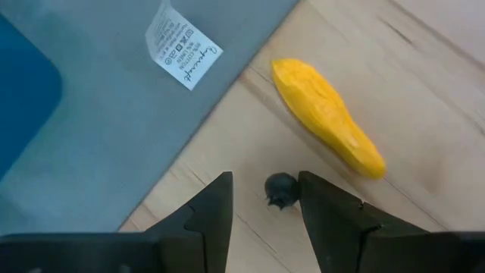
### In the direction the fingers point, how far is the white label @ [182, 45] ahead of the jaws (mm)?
Looking down the gripper's axis, the fingertips are behind the white label @ [182, 45] by 34 mm.

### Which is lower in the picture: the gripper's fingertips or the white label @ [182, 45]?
In the picture, the gripper's fingertips appear lower than the white label @ [182, 45].

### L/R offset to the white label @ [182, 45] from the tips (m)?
In the left-right direction, the white label @ [182, 45] is displaced from the claw by 0.041 m left.

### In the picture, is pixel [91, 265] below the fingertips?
Yes.

